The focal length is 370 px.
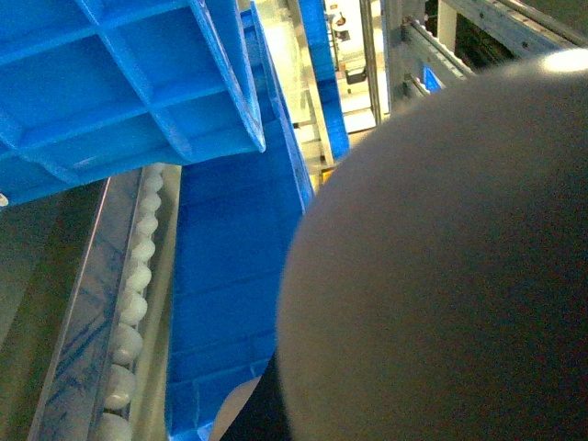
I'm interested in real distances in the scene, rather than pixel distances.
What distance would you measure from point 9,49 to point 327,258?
110 mm

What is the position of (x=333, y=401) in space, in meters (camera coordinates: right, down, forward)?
(0.005, 0.029, 0.060)

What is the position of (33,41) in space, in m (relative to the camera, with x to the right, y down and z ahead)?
(-0.075, -0.052, 0.102)

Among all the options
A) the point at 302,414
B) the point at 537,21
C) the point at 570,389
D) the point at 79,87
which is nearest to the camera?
the point at 570,389

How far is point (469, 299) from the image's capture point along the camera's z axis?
0.166ft

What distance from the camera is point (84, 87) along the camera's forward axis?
0.380 feet

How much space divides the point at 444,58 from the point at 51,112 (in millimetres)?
768

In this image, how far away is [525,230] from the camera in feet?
0.16

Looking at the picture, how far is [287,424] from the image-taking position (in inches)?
2.75

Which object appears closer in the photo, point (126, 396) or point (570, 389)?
point (570, 389)

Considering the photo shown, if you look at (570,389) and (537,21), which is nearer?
(570,389)

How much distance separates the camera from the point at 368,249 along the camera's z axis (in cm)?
5.9

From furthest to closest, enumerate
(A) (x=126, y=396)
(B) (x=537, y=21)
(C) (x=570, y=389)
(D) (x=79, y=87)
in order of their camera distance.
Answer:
(B) (x=537, y=21), (A) (x=126, y=396), (D) (x=79, y=87), (C) (x=570, y=389)

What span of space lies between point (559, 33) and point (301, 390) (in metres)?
0.57

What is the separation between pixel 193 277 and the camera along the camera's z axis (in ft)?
1.25

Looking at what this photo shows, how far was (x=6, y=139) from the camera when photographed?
122 mm

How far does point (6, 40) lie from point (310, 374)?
0.12m

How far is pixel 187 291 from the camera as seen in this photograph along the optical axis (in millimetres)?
368

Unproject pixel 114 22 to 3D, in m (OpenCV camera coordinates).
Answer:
(-0.051, -0.055, 0.098)

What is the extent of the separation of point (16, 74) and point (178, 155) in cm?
5.5

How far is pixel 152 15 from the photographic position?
0.10 metres

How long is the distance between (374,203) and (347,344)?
0.02 meters
